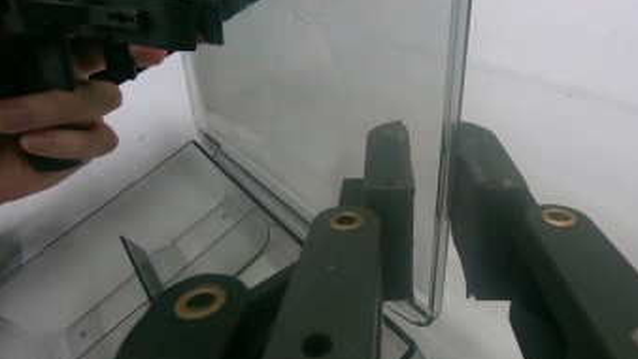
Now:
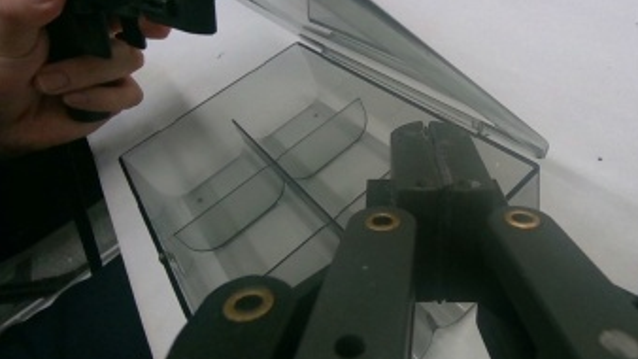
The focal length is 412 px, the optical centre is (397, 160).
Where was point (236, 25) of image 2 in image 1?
[165, 100]
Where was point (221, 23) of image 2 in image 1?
[150, 97]
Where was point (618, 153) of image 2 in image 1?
hidden
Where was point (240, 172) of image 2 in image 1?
[135, 294]
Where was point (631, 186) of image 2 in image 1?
hidden
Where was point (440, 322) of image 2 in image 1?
out of view
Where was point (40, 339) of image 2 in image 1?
out of view
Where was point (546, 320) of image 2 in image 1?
on the gripper
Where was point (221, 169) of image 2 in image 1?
[116, 289]
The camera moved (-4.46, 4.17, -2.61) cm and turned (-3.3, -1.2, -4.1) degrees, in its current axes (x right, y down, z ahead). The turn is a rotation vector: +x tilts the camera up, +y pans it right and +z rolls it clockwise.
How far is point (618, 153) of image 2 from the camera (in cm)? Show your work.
Same point in image 1: hidden, so can't triangulate
Depth ≈ 19.1 cm
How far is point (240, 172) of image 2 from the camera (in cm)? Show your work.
Same point in image 1: (135, 294)
Lens distortion: small
Corrected for the turn = (135, 294) rotated by (3.3, 1.2, 4.1) degrees = (143, 249)
Shift in x = 143 - 240 = -97 px
Pixels from centre = 143 - 397 = -254 px
Depth = (focal length · move right - pixels from centre · move ahead) / shift = (412 · (-4.46) - (-254) · (-2.61)) / (-97) = (-1837.52 - 662.94) / (-97) = -2500.46 / (-97) = 25.8 cm
